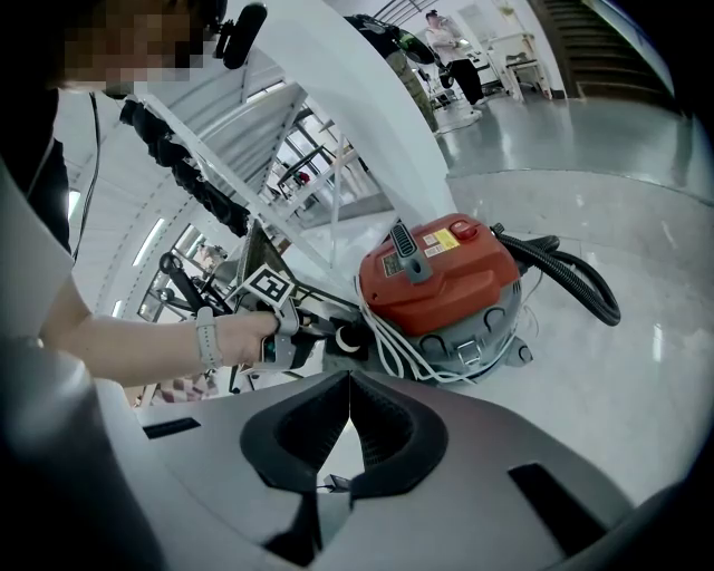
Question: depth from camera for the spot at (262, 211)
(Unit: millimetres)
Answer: 489 millimetres or so.

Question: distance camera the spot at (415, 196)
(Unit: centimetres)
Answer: Roughly 62.1 centimetres.

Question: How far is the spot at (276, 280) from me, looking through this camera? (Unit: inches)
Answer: I'd estimate 9.9 inches.

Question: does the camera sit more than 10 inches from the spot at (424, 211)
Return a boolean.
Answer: true

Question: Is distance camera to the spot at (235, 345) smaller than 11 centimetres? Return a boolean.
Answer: false

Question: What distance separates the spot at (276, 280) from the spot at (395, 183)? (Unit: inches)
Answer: Somewhere around 24.6 inches.

